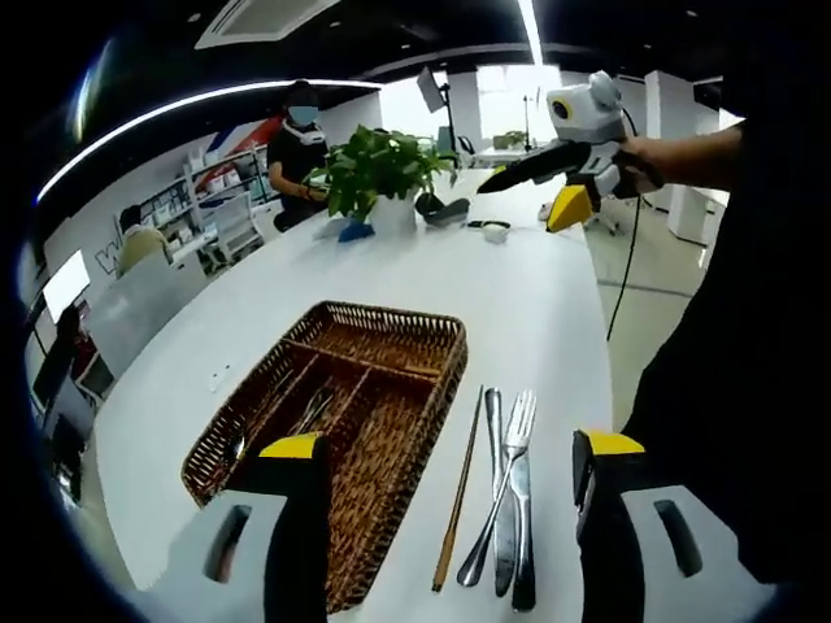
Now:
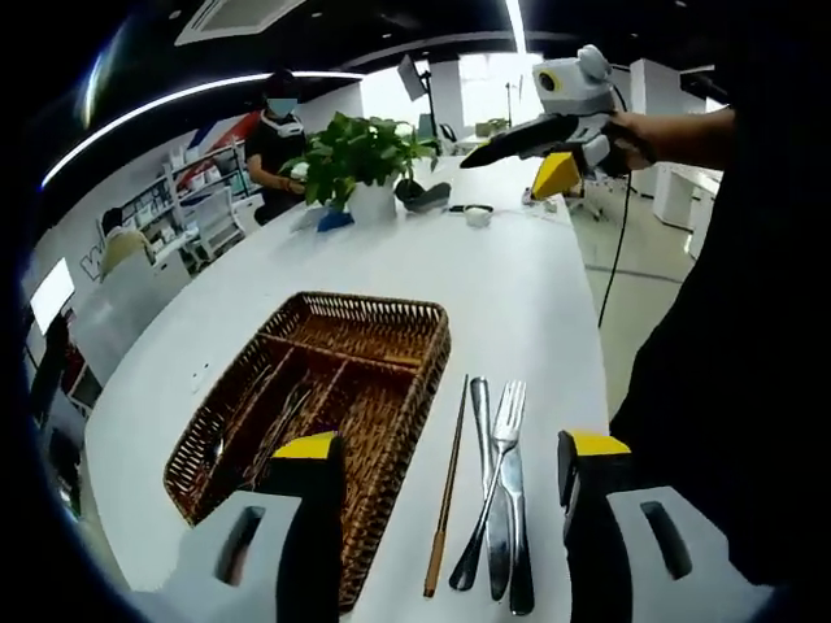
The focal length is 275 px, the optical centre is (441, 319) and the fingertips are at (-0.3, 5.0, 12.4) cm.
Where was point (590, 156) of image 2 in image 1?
[601, 187]
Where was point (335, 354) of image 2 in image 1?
[359, 362]
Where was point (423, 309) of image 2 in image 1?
[443, 322]
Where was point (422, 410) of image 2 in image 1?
[439, 417]
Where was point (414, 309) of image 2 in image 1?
[434, 322]
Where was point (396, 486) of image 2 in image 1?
[412, 485]
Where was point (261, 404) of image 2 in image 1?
[284, 406]
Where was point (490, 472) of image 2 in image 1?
[500, 476]
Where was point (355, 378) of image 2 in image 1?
[377, 385]
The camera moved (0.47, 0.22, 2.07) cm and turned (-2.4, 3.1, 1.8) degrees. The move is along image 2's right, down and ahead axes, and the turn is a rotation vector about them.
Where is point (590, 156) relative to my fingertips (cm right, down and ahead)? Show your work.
In image 1: (601, 187)
Lens distortion: too large to triangulate
Depth by eye ~ 16.8 cm
Right of the camera ~ 12.0 cm
Down from the camera ~ -13.1 cm
Offset = (right, down, depth) - fingertips = (12.0, -13.1, 16.8) - (-0.3, 5.0, 12.4) = (12.3, -18.1, 4.4) cm
Between the fingers? no
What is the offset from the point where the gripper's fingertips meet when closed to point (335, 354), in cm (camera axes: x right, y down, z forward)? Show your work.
In image 1: (359, 362)
Lens distortion: small
Corrected for the turn = (359, 362) rotated by (2.4, -3.1, -1.8) degrees = (344, 354)
Disparity in x = 344 - 335 = 9 px, too small to triangulate
Depth by eye ~ 27.7 cm
Right of the camera ~ -11.3 cm
Down from the camera ~ 3.8 cm
Offset = (right, down, depth) - fingertips = (-11.3, 3.8, 27.7) - (-0.3, 5.0, 12.4) = (-11.0, -1.2, 15.3) cm
Between the fingers? no
